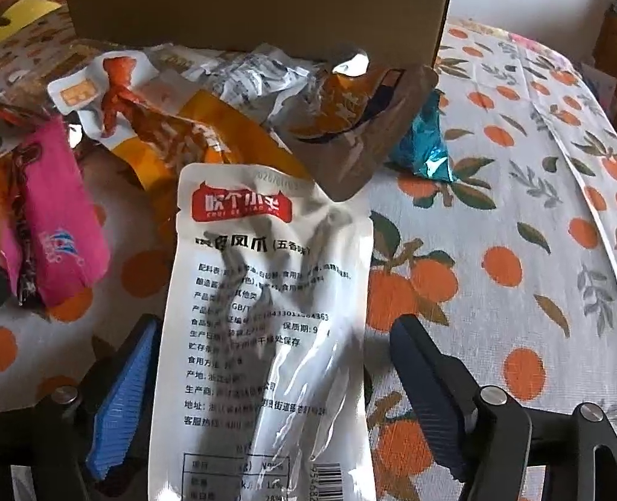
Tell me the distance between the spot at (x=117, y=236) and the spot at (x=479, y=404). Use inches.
roughly 5.6 in

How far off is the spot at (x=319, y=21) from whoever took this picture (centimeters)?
The depth is 20.7 cm.

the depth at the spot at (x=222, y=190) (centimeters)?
13.4 cm, roughly.

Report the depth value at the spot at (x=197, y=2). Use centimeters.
Looks like 20.8 cm.

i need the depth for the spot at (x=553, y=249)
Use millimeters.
Its depth is about 151 mm.

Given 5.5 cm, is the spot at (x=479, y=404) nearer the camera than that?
No

